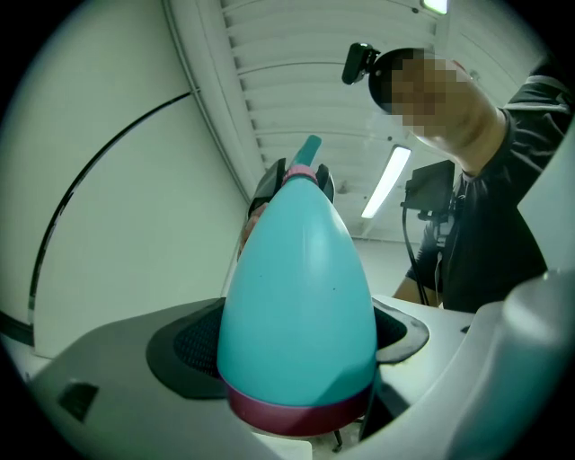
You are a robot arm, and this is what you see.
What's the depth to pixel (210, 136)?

It's about 1261 mm away.

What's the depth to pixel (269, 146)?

It's about 1784 mm away.

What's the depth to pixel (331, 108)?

It's about 1192 mm away.

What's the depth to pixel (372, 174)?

It's about 1821 mm away.

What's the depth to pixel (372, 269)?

It's about 2418 mm away.

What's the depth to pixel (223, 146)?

It's about 1483 mm away.

